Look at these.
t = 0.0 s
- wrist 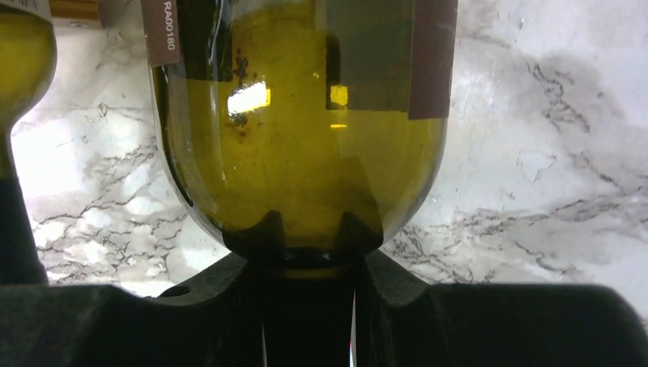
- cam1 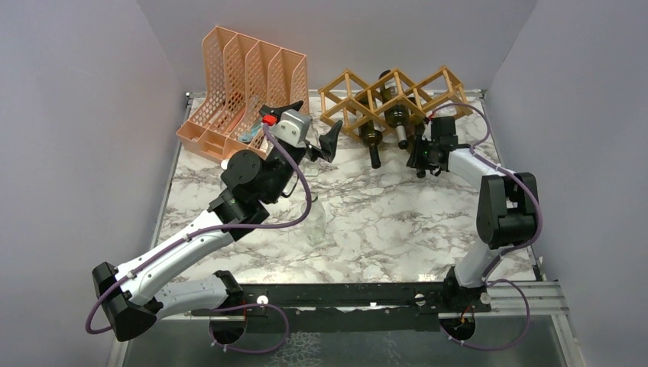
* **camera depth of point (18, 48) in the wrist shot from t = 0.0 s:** 119mm.
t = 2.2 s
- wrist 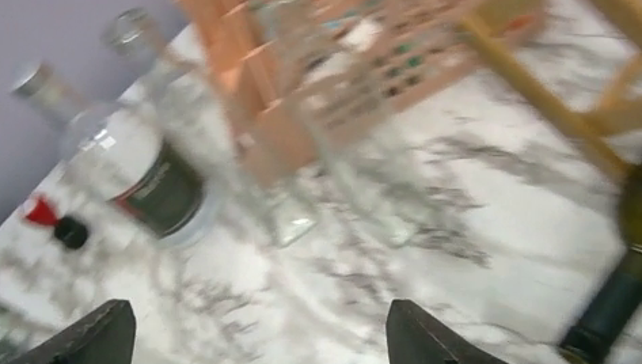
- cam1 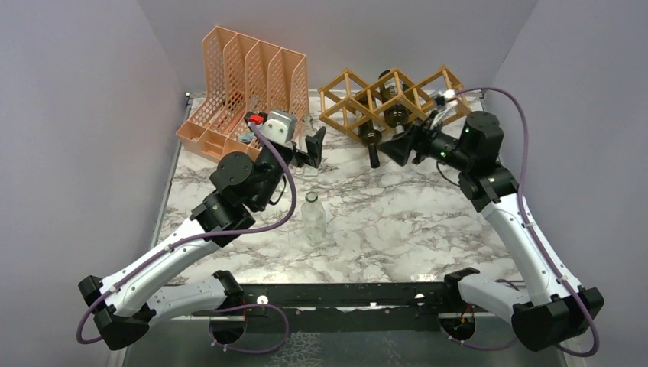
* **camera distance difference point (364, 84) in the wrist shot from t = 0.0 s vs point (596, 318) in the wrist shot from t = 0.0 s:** 31mm.
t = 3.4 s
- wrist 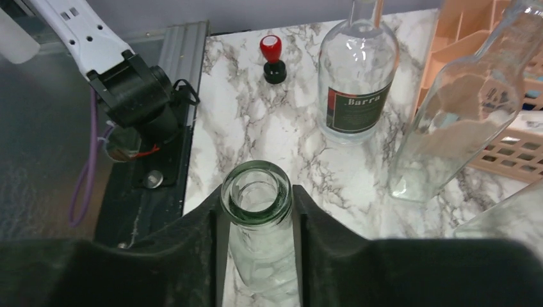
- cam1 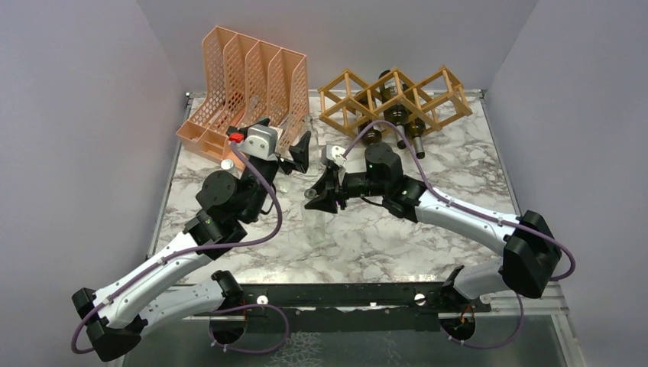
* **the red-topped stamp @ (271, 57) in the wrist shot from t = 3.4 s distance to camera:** 450mm.
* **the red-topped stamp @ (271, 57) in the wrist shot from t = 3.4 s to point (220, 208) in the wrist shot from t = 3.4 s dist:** 380mm.
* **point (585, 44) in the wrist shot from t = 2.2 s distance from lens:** 555mm.
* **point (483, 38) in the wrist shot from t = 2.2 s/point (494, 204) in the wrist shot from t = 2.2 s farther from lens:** Point (494, 204) in the wrist shot from t = 2.2 s.
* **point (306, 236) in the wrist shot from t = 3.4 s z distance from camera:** 90mm.
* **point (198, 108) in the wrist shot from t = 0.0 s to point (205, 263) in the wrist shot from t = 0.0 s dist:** 169mm.
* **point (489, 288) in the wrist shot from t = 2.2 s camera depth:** 463mm.
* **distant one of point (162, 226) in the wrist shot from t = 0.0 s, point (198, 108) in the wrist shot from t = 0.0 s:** Point (162, 226) in the wrist shot from t = 0.0 s.
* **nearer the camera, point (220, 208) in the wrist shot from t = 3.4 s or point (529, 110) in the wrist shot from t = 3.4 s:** Point (220, 208) in the wrist shot from t = 3.4 s.
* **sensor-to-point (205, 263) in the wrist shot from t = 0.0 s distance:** 212mm.
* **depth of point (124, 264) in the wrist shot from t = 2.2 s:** 629mm.
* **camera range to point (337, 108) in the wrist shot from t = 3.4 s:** 346mm.
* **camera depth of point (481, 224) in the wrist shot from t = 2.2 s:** 496mm.
